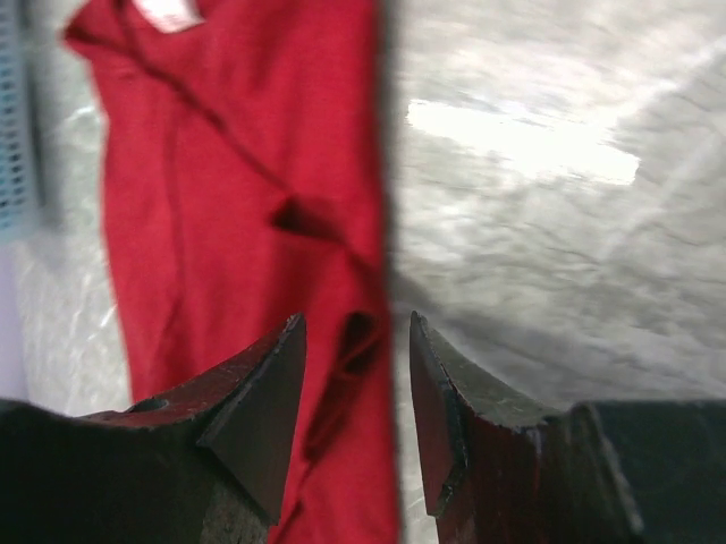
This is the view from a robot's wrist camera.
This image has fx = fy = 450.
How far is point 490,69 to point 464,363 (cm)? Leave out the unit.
8.7
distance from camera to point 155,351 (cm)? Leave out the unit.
28.6
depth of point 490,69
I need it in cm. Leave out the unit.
13.1
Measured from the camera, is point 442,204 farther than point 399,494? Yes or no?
No
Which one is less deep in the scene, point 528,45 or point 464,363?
point 464,363
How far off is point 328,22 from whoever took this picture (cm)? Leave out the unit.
15.5
